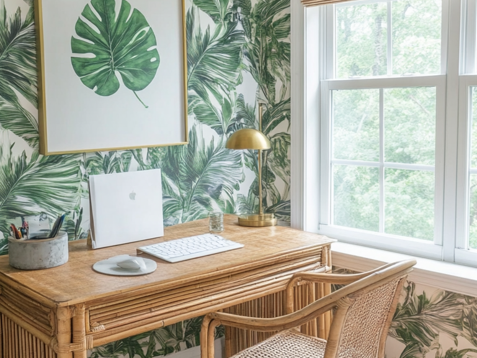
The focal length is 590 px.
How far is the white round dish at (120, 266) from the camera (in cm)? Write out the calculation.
Edge pixels: (92, 266), (157, 266)
Physical span ~ 22.4 cm
Span in the image = 157 - 92 = 65 px
Distance from the camera = focal length * physical span / span in the image = 590 * 22.4 / 65 = 203.3 cm
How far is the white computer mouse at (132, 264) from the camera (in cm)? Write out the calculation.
Edge pixels: (116, 262), (146, 265)
Physical span ~ 10.2 cm
Span in the image = sqrt((146 - 116)**2 + (265 - 262)**2) = 30 px
Distance from the camera = focal length * physical span / span in the image = 590 * 10.2 / 30 = 200.6 cm
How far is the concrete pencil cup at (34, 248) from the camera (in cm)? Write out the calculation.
Edge pixels: (8, 255), (68, 249)
Physical span ~ 20.5 cm
Span in the image = sqrt((68 - 8)**2 + (255 - 249)**2) = 60 px
Distance from the camera = focal length * physical span / span in the image = 590 * 20.5 / 60 = 201.6 cm
